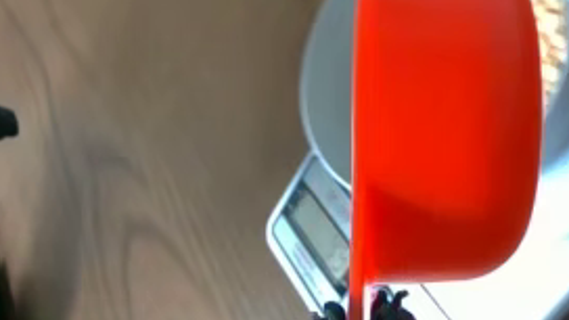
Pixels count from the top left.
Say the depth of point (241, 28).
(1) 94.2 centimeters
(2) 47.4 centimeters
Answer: (2) 47.4 centimeters
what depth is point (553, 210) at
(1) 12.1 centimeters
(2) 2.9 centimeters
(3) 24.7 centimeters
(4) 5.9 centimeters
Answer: (3) 24.7 centimeters
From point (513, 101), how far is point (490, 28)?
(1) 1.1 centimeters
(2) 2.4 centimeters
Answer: (1) 1.1 centimeters
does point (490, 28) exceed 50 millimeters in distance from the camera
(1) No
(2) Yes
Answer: (2) Yes
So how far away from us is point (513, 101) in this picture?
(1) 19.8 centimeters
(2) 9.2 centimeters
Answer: (2) 9.2 centimeters
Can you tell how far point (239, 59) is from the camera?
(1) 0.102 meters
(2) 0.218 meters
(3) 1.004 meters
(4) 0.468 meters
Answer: (4) 0.468 meters
